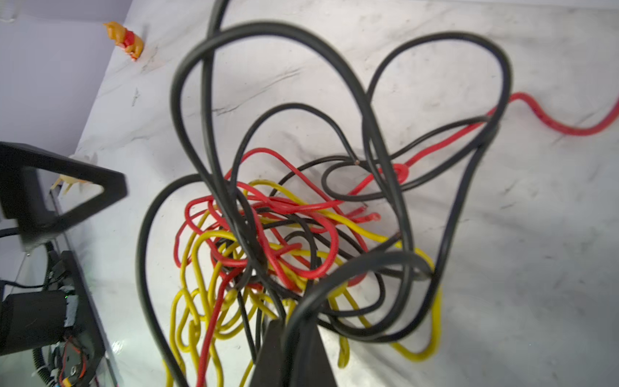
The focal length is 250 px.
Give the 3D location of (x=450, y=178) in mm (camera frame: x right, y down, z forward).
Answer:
(70, -7, 130)

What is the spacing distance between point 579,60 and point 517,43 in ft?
0.079

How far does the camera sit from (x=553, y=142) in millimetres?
114

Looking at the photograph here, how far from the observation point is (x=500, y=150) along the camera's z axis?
12.2 cm

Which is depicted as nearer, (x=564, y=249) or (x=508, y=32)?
(x=564, y=249)

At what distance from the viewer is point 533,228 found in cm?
11.2

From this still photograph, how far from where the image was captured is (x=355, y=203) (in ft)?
0.492

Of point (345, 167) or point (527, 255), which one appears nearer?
point (527, 255)

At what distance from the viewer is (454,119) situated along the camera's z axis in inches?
5.25

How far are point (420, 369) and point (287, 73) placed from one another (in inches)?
7.75

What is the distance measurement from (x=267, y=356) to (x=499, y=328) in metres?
0.100

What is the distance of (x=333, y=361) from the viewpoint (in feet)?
0.459

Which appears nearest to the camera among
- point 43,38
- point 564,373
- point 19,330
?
point 564,373

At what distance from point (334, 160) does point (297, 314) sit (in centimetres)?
10.6

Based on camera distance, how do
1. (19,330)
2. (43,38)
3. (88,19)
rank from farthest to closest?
(88,19), (43,38), (19,330)

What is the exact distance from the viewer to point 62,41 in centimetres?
40.2

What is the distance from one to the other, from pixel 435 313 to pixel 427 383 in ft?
0.098

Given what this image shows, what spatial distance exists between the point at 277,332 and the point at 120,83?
0.469 m

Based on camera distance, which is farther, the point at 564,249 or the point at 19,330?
the point at 19,330

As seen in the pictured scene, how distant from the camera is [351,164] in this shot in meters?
0.155

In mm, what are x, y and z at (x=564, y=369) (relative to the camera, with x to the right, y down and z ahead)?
(95, 62, 101)

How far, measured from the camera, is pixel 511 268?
11.3 cm

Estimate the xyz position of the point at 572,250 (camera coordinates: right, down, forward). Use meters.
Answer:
(0.102, 0.021, 0.105)
